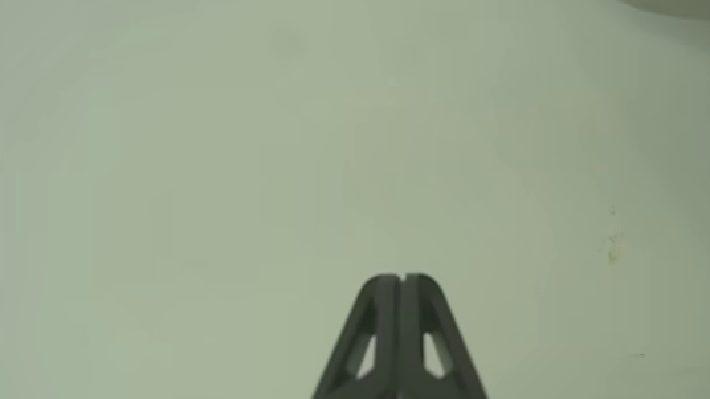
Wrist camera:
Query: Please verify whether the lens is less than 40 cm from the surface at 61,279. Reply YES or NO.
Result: NO
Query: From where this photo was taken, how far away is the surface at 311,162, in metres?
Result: roughly 0.60 m
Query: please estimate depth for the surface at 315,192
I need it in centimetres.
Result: roughly 61 cm
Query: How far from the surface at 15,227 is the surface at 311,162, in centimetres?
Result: roughly 27 cm
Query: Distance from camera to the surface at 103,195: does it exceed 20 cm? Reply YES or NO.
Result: YES
